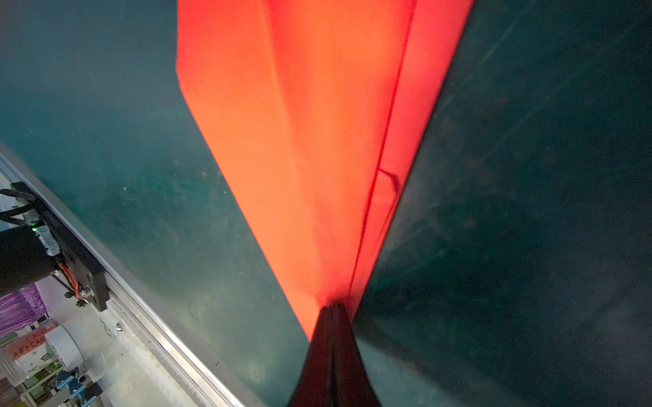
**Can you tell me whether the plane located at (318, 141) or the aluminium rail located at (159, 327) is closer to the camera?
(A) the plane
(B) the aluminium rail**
A

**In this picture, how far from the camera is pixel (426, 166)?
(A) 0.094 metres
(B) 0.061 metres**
B

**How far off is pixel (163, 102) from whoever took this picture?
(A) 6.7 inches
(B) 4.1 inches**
B

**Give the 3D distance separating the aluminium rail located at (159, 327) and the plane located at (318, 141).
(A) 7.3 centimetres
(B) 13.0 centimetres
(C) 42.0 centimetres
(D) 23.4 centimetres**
D

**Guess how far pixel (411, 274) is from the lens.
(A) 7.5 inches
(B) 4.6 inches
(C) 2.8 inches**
C

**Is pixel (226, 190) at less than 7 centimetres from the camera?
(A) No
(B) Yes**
A

